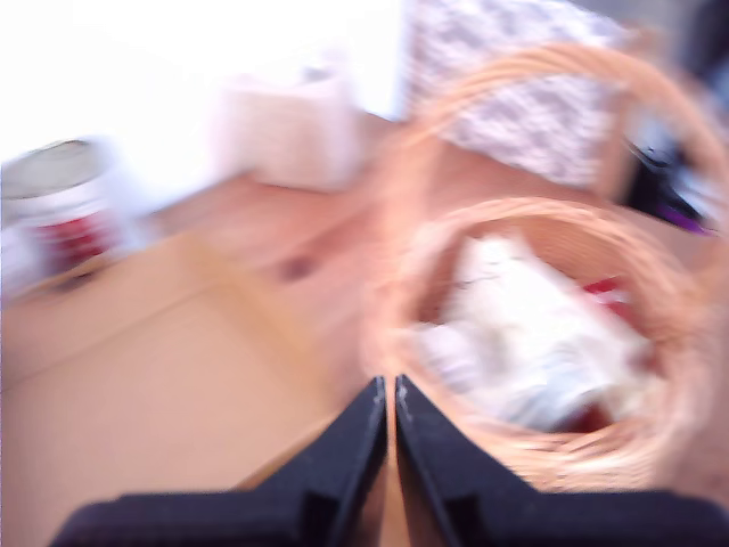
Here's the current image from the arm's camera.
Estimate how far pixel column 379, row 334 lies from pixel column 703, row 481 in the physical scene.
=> Roughly 239 mm
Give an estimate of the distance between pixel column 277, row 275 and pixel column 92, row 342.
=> Roughly 179 mm
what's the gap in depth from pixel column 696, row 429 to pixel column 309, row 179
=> Roughly 266 mm
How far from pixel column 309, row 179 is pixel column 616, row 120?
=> Roughly 348 mm
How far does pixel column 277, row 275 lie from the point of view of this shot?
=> Roughly 530 mm
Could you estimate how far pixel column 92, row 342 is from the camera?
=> Roughly 415 mm
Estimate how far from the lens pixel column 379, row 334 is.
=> Roughly 298 mm
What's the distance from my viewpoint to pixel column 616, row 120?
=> Roughly 542 mm
